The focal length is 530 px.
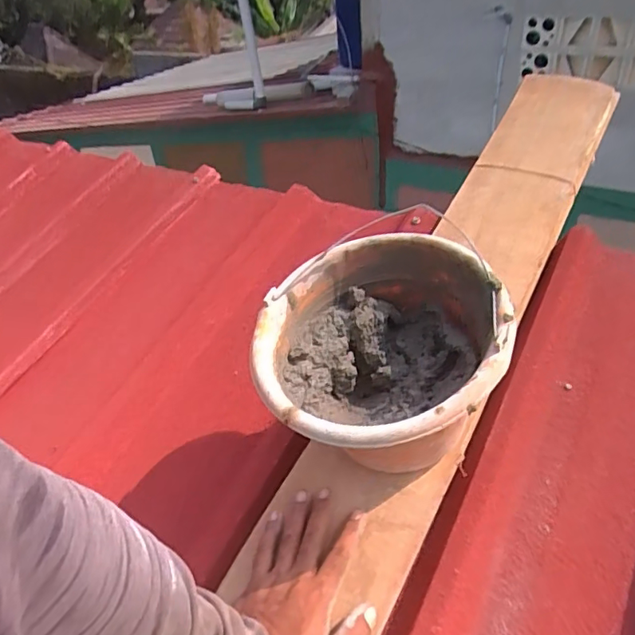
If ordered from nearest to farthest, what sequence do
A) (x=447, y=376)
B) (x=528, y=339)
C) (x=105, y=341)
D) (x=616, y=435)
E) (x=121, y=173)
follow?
(x=447, y=376) → (x=616, y=435) → (x=528, y=339) → (x=105, y=341) → (x=121, y=173)

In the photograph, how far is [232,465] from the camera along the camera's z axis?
0.696 meters

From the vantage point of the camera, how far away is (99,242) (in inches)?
44.62

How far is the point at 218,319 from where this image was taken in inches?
34.75

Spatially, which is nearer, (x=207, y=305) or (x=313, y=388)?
(x=313, y=388)

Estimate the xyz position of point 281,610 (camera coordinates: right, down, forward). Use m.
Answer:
(-0.033, 0.267, 0.485)

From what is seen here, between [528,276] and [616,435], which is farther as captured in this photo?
[528,276]

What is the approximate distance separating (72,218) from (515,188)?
0.907 m

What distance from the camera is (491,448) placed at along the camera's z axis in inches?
23.87

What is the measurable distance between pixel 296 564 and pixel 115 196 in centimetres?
93.2

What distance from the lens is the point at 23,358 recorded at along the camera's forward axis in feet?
2.892

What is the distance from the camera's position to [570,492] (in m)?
0.586

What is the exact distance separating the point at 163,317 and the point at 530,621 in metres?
0.683

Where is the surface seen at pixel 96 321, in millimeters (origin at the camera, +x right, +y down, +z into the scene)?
(-391, 8, 940)

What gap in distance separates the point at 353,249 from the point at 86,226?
2.544 ft

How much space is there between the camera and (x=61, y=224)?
115.7cm

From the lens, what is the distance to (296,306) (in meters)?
0.605

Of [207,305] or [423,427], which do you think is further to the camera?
[207,305]

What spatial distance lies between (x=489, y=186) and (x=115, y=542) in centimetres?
79.7

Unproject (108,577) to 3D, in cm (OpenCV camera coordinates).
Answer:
(-13.1, 16.4, 33.5)

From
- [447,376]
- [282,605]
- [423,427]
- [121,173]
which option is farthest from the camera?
[121,173]

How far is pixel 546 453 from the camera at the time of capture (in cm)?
61.3

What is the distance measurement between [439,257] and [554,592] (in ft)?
1.176
